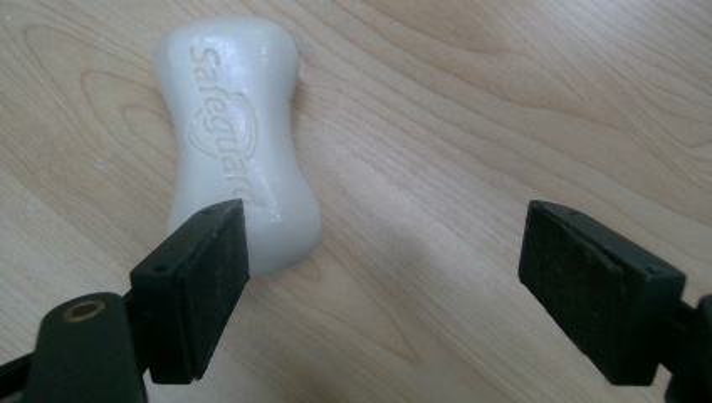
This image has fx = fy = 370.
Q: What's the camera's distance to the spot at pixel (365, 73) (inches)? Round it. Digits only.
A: 6
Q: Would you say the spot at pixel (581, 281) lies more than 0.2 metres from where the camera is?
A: no
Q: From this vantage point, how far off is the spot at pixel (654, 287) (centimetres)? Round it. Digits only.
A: 6
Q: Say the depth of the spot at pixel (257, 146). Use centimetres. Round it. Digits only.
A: 12
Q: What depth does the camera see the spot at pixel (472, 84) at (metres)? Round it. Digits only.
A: 0.16
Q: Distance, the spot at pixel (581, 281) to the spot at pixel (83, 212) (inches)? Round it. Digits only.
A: 6
